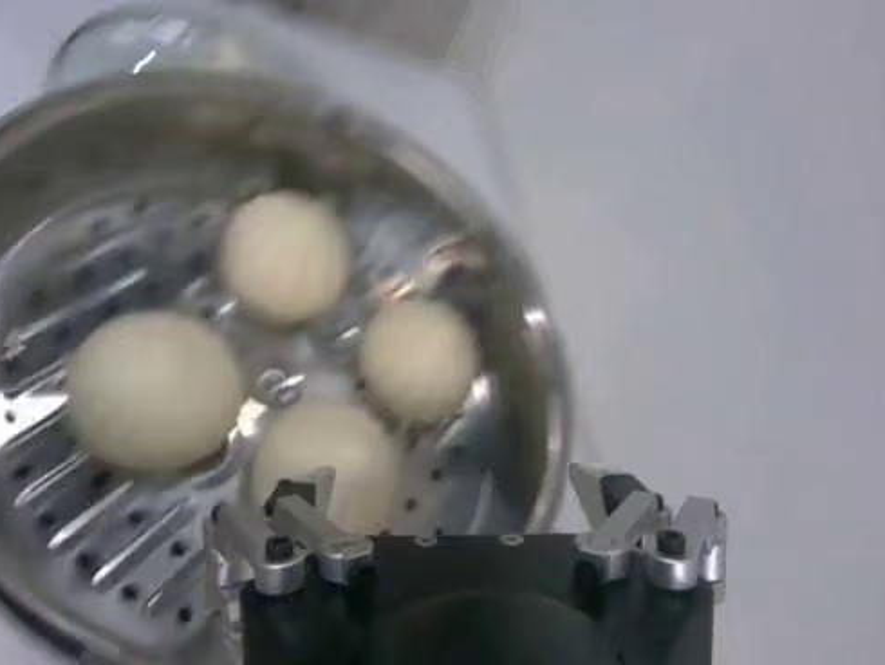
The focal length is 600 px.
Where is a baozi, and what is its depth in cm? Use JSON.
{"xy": [154, 387], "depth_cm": 25.2}
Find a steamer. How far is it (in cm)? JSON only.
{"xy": [540, 380], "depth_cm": 33.0}
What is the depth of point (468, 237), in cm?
38.1
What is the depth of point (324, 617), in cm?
13.9
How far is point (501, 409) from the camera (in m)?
0.35
